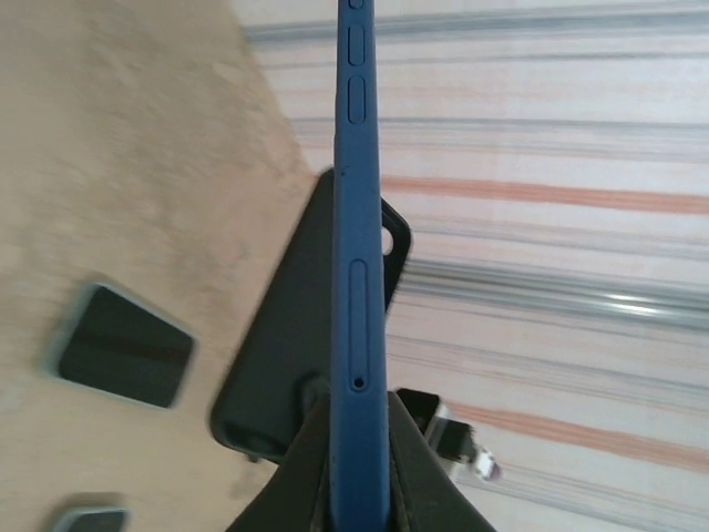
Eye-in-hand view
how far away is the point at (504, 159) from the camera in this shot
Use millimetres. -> Estimated at 561 millimetres.
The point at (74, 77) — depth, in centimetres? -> About 28.7 centimetres from the camera.
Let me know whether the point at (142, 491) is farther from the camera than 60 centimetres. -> No
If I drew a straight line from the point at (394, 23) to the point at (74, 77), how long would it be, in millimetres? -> They're about 285 millimetres apart.
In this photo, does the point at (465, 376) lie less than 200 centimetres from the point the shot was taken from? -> Yes
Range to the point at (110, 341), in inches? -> I'd estimate 13.1 inches.
